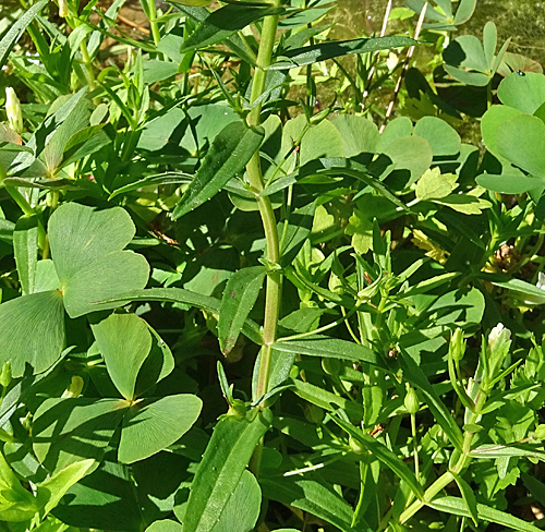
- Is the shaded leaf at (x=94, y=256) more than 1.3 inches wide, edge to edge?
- nope
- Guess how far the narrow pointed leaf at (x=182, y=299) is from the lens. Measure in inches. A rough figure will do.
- Depth: 8 inches.
